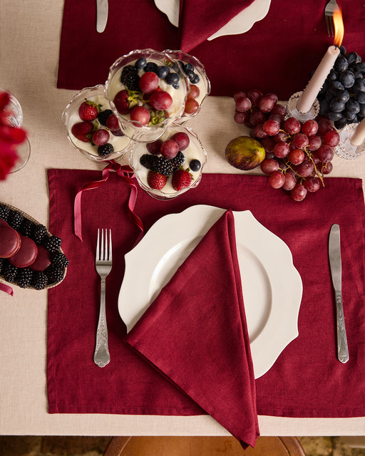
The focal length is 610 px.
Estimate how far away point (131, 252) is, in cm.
88.5
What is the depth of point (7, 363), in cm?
87.5
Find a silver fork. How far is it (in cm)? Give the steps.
Pixel: (103, 273)
Opposite edges: (101, 366), (103, 229)
Size in the image = sqrt((103 - 101)**2 + (366 - 229)**2) = 137 px
True size ~ 20.0 cm
Distance from the camera = focal length * true size / size in the image = 610 * 20.0 / 137 = 89.1 cm
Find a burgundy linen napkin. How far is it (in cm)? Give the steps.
Pixel: (206, 333)
Opposite edges: (210, 228), (244, 446)
Size in the image = sqrt((244 - 210)**2 + (446 - 228)**2) = 221 px
True size ~ 31.5 cm
Distance from the camera = focal length * true size / size in the image = 610 * 31.5 / 221 = 86.9 cm
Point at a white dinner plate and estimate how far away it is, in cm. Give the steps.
Pixel: (255, 271)
Opposite edges: (137, 246), (299, 304)
Size in the image = sqrt((299 - 137)**2 + (304 - 246)**2) = 172 px
True size ~ 25.4 cm
Distance from the camera = focal length * true size / size in the image = 610 * 25.4 / 172 = 90.1 cm
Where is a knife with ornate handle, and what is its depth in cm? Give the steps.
Pixel: (338, 291)
Opposite edges: (332, 225), (343, 362)
Size in the image = sqrt((343 - 332)**2 + (362 - 225)**2) = 137 px
True size ~ 20.7 cm
Distance from the camera = focal length * true size / size in the image = 610 * 20.7 / 137 = 92.2 cm
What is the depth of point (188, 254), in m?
0.905
